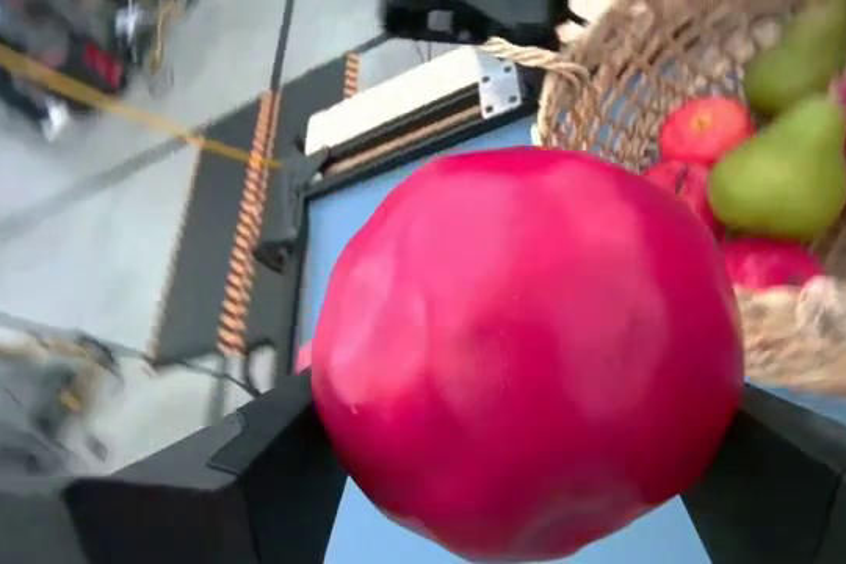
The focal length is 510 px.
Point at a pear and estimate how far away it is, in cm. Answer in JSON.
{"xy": [779, 190], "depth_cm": 31.5}
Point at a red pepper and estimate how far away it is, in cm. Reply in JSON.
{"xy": [705, 127], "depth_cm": 40.6}
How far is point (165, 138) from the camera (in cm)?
296.8
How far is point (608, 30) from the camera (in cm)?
34.5
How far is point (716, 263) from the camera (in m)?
0.07
